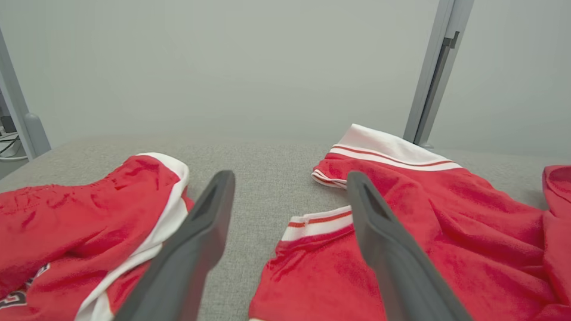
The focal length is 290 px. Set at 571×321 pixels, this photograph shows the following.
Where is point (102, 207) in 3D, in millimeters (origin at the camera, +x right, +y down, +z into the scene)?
(-146, 38, 237)

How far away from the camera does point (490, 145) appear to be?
683 mm

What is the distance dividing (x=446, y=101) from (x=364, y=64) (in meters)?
0.210

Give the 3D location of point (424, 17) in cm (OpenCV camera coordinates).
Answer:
(27.9, -28.8, 56.4)

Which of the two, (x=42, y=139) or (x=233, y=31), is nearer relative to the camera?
(x=233, y=31)

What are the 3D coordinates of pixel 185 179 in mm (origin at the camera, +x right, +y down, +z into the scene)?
(-88, 17, 262)

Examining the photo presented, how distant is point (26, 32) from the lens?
65.2 centimetres

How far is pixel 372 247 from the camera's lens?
84 millimetres

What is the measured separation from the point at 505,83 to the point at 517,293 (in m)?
0.591

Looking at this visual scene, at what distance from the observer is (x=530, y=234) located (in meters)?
0.225

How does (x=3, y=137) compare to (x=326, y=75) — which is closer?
(x=326, y=75)

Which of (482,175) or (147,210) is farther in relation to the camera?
(482,175)

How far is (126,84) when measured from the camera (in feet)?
2.277

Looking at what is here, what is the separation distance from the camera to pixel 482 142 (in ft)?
2.233

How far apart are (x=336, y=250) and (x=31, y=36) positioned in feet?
2.708

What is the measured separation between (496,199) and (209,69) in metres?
0.590

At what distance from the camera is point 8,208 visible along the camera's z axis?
21.6 cm

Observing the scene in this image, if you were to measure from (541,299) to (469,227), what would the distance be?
6.5 cm

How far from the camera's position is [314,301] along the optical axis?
0.619 feet

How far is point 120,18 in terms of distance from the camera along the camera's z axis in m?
0.621

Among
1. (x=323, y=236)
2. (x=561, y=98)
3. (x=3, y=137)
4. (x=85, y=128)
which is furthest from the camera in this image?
(x=3, y=137)

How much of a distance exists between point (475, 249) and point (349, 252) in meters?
0.101

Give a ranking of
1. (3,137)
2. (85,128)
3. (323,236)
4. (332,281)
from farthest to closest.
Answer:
(3,137) → (85,128) → (323,236) → (332,281)
